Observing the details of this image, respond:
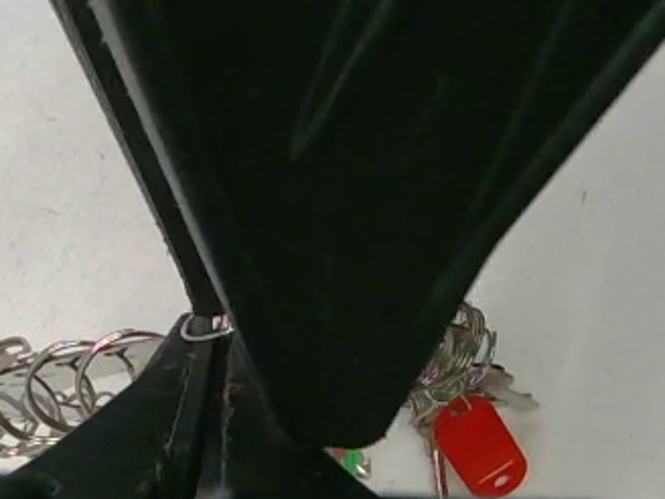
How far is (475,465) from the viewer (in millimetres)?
275

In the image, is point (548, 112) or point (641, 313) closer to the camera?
point (548, 112)

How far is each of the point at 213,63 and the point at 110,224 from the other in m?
0.314

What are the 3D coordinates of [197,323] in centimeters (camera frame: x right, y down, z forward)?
(-2.4, 1.3, 13.8)

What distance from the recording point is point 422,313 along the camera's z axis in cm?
7.3

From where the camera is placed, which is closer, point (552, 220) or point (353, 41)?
point (353, 41)

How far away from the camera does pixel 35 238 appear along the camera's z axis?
360mm

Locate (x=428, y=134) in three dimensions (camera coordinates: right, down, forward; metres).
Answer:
(0.007, -0.009, 0.063)

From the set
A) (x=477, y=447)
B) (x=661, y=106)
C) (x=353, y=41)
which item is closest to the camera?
(x=353, y=41)

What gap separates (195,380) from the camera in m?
0.108

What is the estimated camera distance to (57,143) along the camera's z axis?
382 mm

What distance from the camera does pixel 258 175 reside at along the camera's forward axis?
6.3 centimetres

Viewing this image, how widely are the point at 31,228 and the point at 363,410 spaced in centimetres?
31.7

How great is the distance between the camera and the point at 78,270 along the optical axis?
349mm

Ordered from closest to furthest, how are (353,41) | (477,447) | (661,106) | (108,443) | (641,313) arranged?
(353,41) < (108,443) < (477,447) < (641,313) < (661,106)

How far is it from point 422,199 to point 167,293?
0.284 meters

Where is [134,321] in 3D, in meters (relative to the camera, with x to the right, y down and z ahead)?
(-0.085, 0.031, 0.334)

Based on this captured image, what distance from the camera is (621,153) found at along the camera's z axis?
0.336 metres

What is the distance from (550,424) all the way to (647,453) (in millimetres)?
32

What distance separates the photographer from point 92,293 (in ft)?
1.126

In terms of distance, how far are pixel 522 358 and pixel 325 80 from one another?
10.29 inches

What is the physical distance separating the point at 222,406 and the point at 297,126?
50mm

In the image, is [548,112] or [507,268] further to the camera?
[507,268]
